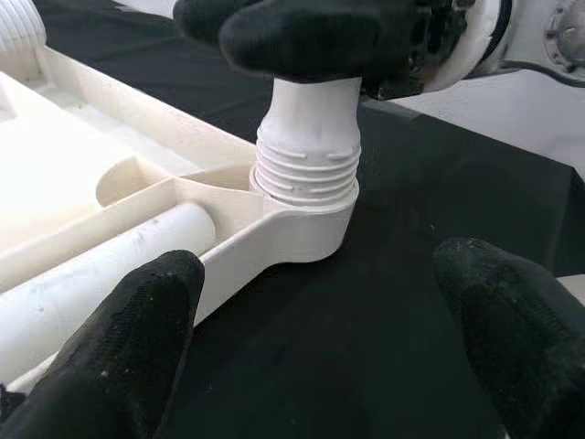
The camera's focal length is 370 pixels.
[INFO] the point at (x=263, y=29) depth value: 0.10 meters
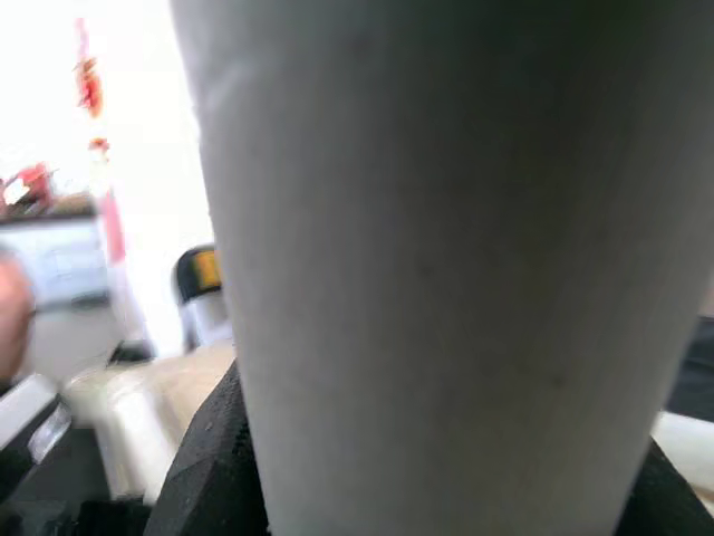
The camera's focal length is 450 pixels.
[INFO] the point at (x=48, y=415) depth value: 0.17 meters
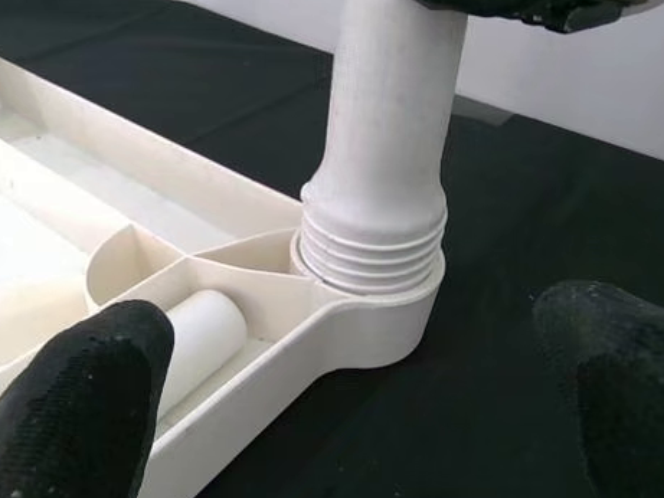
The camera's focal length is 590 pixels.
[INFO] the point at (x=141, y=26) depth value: 0.58 meters
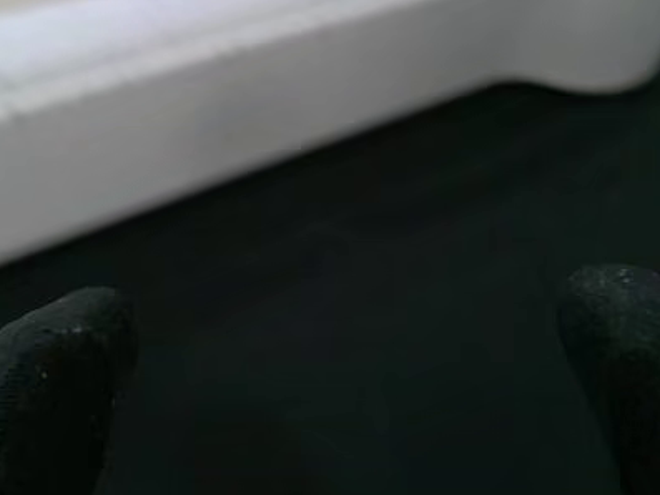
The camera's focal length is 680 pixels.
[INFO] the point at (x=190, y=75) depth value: 0.13 meters
